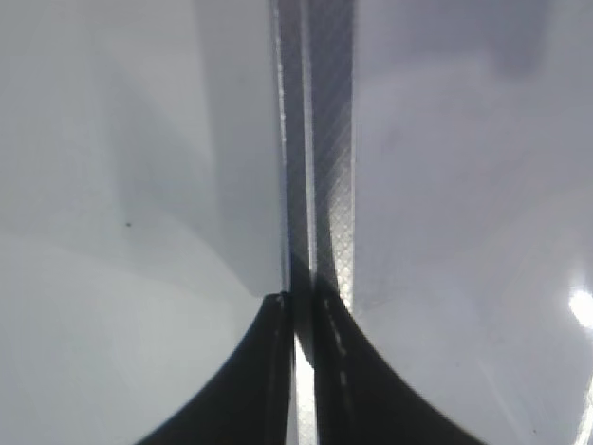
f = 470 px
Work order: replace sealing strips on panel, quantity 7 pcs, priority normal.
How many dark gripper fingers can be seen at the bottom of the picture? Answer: Two.
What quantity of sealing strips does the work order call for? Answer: 7 pcs
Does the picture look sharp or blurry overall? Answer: Blurry
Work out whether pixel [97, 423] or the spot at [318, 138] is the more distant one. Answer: Pixel [97, 423]
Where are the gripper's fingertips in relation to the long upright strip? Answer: The gripper's fingertips are in front of the lower part of the long upright strip.
